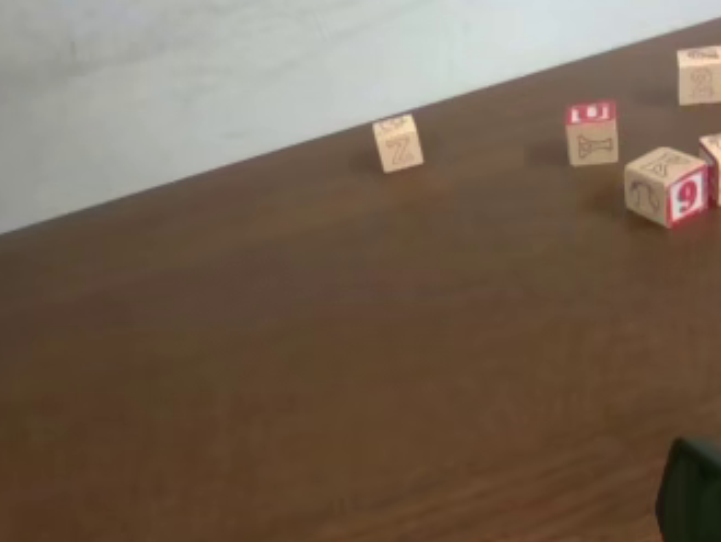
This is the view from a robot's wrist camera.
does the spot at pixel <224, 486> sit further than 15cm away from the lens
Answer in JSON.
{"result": true}
